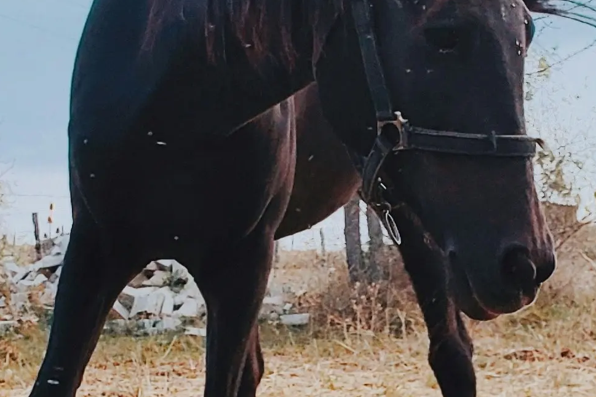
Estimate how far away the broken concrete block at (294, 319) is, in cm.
825.0
